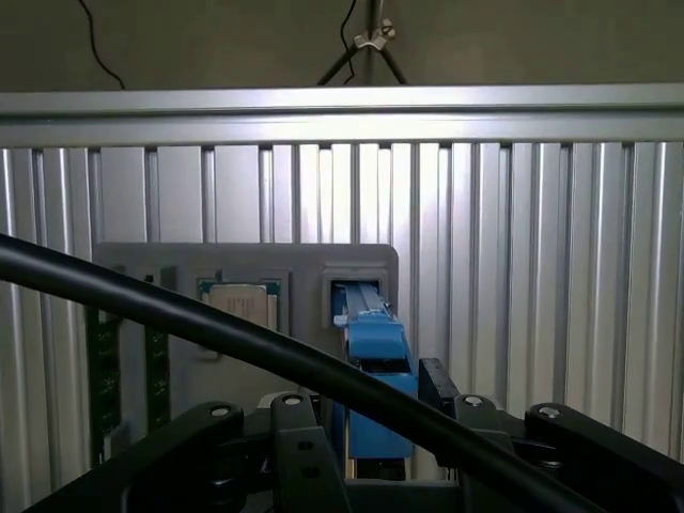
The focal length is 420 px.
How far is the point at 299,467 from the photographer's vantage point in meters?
0.077

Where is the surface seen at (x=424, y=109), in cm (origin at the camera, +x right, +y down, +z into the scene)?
(5.6, -10.1, 28.1)

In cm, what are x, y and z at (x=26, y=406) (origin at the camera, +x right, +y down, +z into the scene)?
(-22.6, 10.4, 29.8)

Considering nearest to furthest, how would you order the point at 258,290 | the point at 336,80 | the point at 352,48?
the point at 258,290 → the point at 352,48 → the point at 336,80

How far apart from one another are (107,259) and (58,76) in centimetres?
116.1

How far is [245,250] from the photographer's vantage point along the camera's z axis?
28.1cm

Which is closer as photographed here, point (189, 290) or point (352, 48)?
point (189, 290)

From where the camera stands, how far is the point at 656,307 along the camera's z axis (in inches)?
11.16

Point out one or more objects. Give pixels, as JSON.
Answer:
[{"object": "black cable", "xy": [214, 331]}]

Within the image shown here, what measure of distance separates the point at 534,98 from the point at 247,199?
20.3cm

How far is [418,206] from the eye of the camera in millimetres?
283

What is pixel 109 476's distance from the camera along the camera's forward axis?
74mm

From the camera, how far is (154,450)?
0.271ft

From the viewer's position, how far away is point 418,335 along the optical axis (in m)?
0.287

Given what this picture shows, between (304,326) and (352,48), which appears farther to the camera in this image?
(352,48)

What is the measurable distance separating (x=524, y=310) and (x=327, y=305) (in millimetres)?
134

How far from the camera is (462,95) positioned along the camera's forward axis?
0.278 m
